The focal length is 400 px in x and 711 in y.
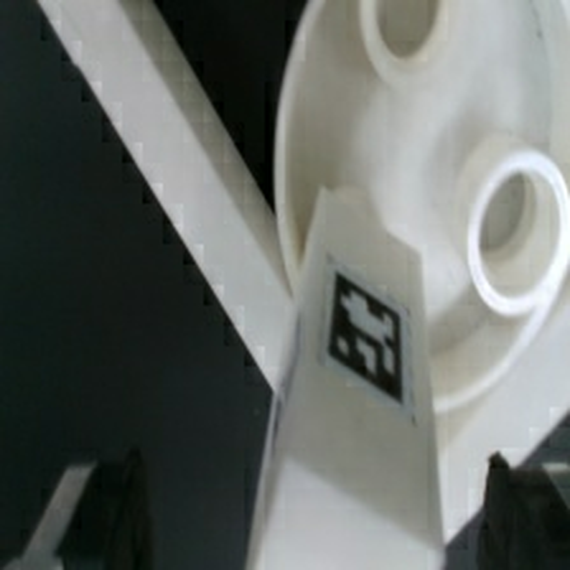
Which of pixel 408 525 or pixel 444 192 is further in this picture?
pixel 444 192

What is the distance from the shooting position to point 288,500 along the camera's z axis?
8.3 centimetres

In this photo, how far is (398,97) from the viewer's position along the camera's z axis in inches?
6.02

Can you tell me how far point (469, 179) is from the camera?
5.75 inches

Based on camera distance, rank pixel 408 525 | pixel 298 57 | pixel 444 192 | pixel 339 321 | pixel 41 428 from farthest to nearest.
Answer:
1. pixel 41 428
2. pixel 444 192
3. pixel 298 57
4. pixel 339 321
5. pixel 408 525

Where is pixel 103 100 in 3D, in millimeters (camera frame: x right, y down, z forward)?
(-67, -36, 145)

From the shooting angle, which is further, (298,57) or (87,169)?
(87,169)

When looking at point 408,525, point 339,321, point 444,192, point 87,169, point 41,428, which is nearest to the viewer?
point 408,525

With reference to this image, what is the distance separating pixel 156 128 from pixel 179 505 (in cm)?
11.6

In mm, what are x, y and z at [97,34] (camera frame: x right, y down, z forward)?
(-67, -48, 140)

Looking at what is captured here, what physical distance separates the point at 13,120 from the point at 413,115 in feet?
0.566

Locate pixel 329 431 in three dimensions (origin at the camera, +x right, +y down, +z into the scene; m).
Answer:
(0.009, 0.019, 0.088)

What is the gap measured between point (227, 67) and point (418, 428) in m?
0.112

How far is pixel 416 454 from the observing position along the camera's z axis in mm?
93

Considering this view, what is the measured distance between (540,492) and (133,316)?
0.552 ft

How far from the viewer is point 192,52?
165 mm

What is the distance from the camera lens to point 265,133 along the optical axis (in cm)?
16.8

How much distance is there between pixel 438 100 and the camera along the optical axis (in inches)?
5.95

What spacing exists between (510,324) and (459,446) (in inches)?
1.24

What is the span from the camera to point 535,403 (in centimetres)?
14.5

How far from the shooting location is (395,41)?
148mm

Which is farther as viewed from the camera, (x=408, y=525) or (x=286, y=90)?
(x=286, y=90)

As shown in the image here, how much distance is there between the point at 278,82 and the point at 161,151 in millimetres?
49
